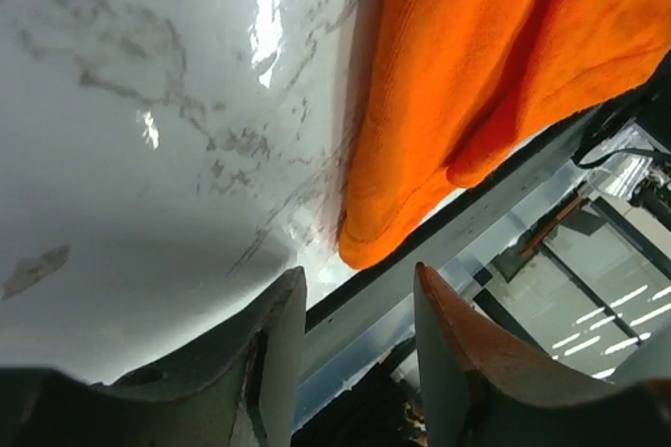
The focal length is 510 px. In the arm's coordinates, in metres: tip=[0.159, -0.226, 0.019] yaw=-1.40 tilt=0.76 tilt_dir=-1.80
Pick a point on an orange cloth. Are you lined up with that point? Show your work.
Orange cloth: at (533, 7)
Going straight down, the gripper lands at: (322, 237)
Error right in the image ≈ 0.058 m
Error up in the image ≈ 0.059 m
Image right, in the arm's axes = (cos(yaw), sin(yaw)) = (cos(-1.40), sin(-1.40)) = (0.170, -0.985)
Image up, in the arm's axes = (-sin(yaw), cos(yaw)) = (0.985, 0.170)
Move = error right × image right + error up × image up = 0.058 × (0.170, -0.985) + 0.059 × (0.985, 0.170) = (0.068, -0.047) m
New position = tip + move = (0.159, -0.226) + (0.068, -0.047) = (0.227, -0.273) m
Distance to move = √(0.068² + (-0.047)²) = 0.083 m
Lined up (within 0.02 m)? 0.083 ≥ 0.02, so no
